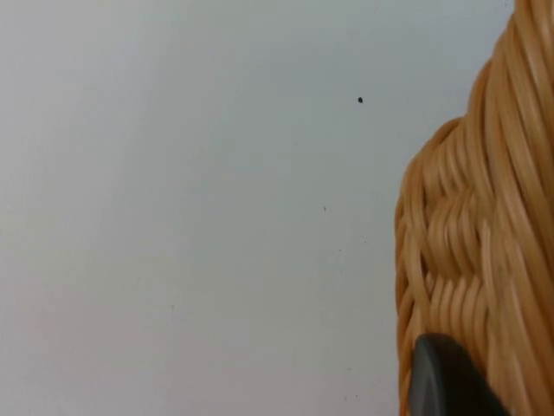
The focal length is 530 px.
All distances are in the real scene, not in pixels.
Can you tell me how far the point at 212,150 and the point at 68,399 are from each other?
10.2cm

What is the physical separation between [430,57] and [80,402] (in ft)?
0.696

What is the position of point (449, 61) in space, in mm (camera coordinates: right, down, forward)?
(83, -76, 261)

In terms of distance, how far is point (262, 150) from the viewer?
0.716 feet

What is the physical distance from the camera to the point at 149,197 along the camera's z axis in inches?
7.81

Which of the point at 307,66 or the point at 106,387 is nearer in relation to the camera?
the point at 106,387

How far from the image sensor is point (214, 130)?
21.2cm

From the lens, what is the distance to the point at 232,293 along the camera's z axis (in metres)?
0.203

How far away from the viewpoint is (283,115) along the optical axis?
0.737 ft

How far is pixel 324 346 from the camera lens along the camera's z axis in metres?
0.211

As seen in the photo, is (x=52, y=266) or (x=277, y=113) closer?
(x=52, y=266)

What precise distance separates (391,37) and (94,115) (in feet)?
0.464

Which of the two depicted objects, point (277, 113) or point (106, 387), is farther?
point (277, 113)

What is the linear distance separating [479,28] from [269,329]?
187 mm

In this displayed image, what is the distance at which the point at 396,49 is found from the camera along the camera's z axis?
25.2cm

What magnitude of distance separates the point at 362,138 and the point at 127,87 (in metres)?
0.101

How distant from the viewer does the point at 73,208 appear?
18.8 cm

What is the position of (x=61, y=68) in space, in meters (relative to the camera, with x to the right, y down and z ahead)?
(-0.080, -0.054, 0.196)

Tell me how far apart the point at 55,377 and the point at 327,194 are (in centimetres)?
12.3

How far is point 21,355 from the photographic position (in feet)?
0.571

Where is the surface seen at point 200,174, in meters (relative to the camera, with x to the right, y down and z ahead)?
(-0.031, -0.017, 0.207)
